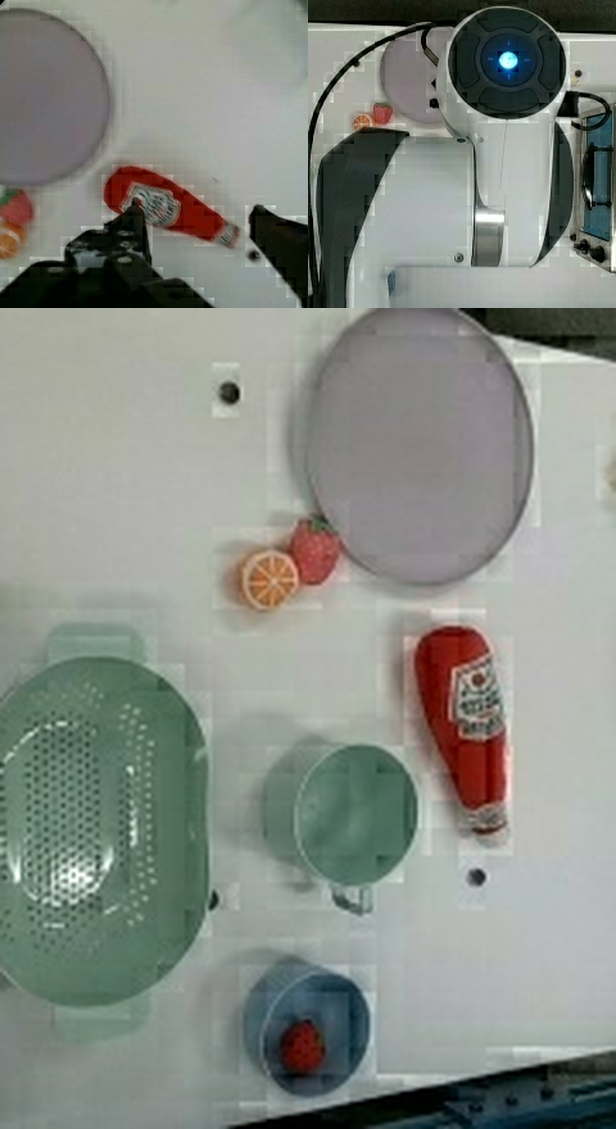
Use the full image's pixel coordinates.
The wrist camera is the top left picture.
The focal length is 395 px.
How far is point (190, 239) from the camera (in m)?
0.545
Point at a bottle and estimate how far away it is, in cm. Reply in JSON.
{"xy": [169, 207], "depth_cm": 51.8}
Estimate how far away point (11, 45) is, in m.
0.495
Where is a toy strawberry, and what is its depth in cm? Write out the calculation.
Location: (14, 207)
Edge pixels: (2, 194), (30, 222)
Apparent size = sqrt((30 - 2)^2 + (222 - 194)^2) = 40 px
Real size: about 5.4 cm
Distance from the camera = focal length * real size / apparent size = 395 * 5.4 / 40 = 53.3 cm
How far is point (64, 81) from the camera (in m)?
0.510
